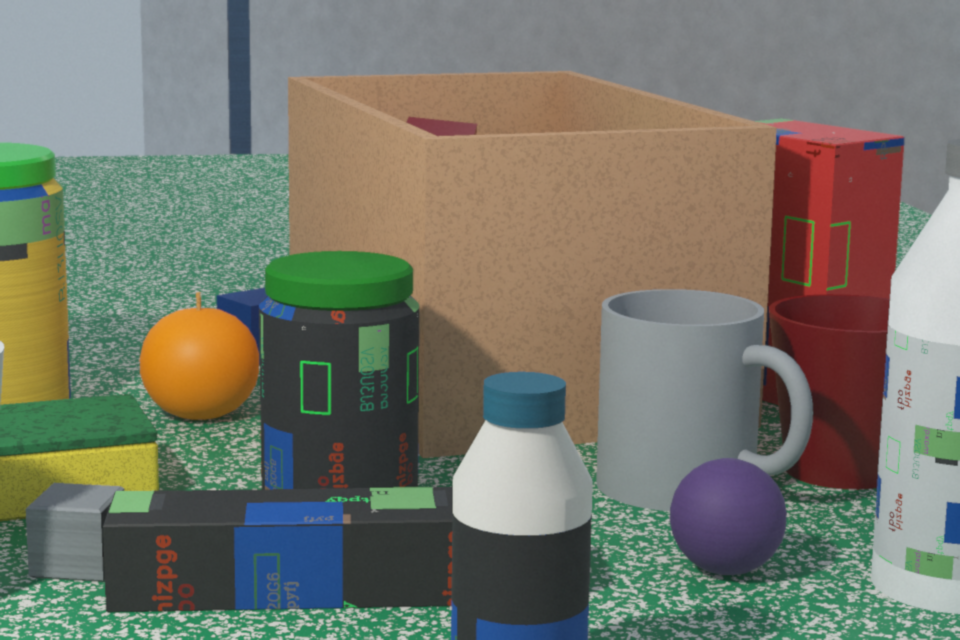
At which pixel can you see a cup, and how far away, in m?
(835, 383), 0.919 m

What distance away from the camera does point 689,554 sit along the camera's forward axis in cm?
81.0

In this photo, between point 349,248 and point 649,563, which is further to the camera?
point 349,248

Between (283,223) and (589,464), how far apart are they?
0.711 meters

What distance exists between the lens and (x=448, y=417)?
0.978 m

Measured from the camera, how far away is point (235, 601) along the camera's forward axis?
30.39 inches

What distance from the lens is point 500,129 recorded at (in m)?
1.262

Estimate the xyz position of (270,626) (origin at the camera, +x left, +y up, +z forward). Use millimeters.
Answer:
(86, -126, 758)

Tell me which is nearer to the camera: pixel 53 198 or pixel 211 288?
pixel 53 198

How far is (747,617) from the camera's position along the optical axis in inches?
30.49

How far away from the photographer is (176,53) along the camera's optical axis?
6.347m

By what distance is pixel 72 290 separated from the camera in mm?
1355

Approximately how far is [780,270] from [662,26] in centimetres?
405.2

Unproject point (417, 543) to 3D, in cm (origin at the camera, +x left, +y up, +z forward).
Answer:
(2.6, -9.4, 77.3)

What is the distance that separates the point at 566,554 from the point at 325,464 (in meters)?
0.230

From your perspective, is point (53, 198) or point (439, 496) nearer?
point (439, 496)

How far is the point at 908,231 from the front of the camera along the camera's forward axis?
5.359 feet

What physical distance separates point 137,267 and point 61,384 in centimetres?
42.7

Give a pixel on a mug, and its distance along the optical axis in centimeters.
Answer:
(686, 391), 88.8 centimeters
